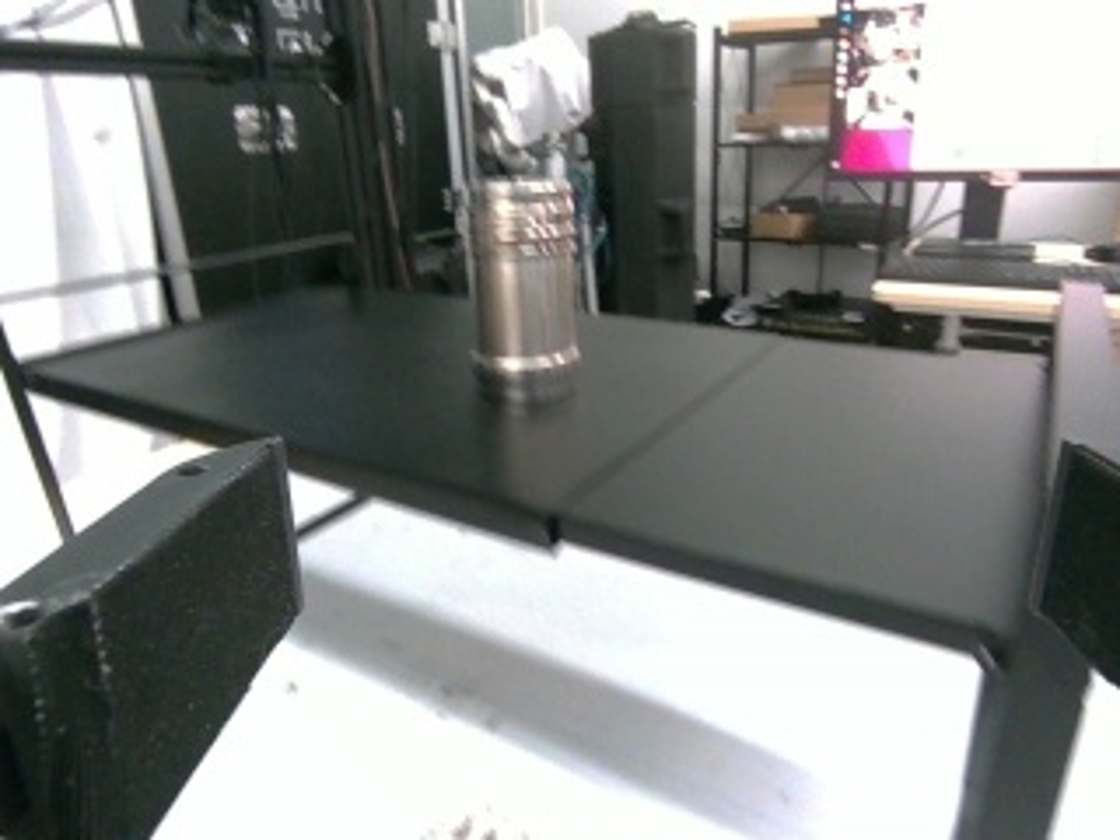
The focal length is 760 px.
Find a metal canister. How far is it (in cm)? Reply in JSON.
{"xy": [526, 239], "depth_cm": 26.8}
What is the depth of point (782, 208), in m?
2.958
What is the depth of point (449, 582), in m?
0.439
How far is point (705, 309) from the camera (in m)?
3.211
